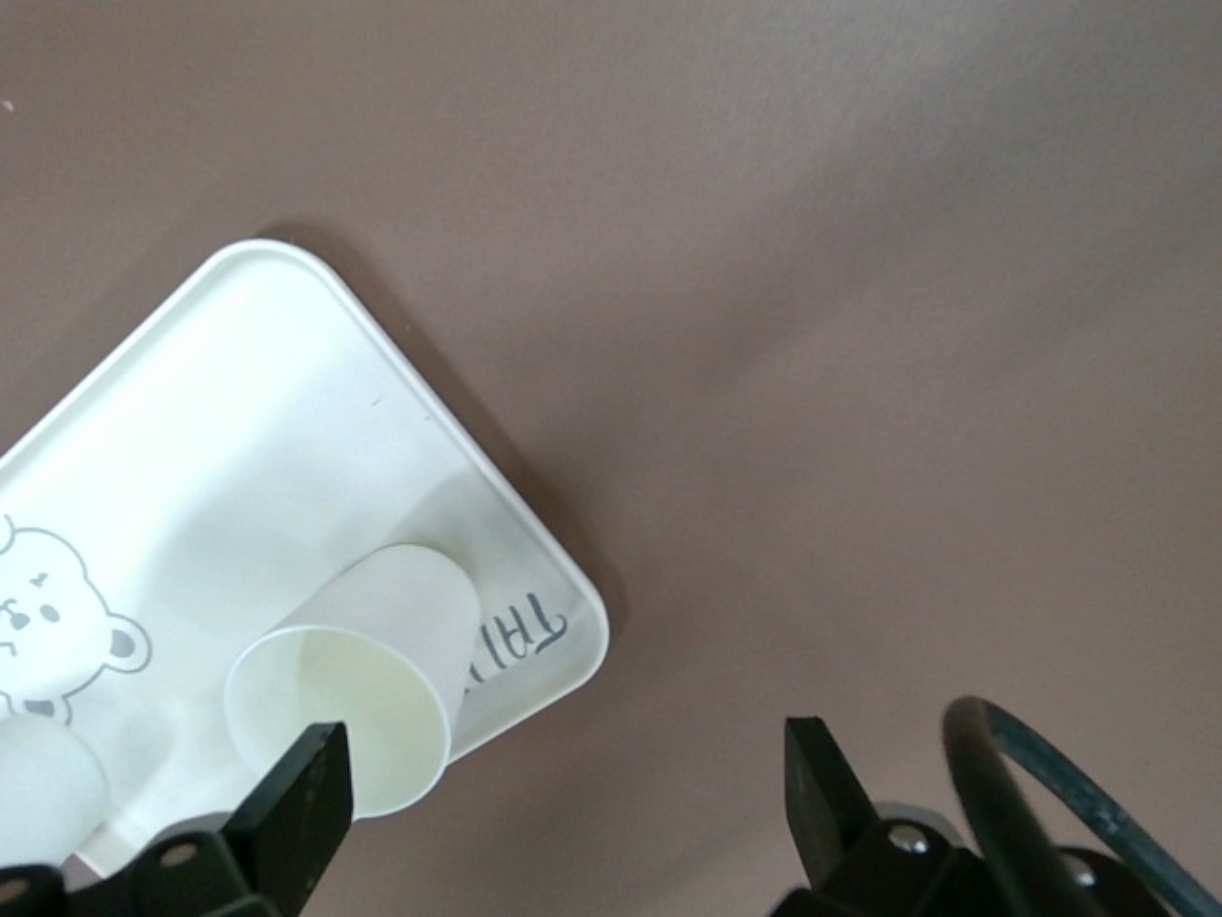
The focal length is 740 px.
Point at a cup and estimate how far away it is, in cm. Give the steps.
Position in the image: (287, 686)
Edge pixels: (305, 604), (440, 773)
Size in pixels = √((440 - 305)² + (773 - 604)²) = 216 px
Actual size ≈ 7.2 cm
Depth = focal length · actual size / size in pixels = 740 · 7.2 / 216 = 24.7 cm
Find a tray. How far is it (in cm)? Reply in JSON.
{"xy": [256, 440], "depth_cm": 29.8}
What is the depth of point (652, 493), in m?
0.296
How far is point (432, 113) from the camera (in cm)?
25.9
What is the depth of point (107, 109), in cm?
26.7
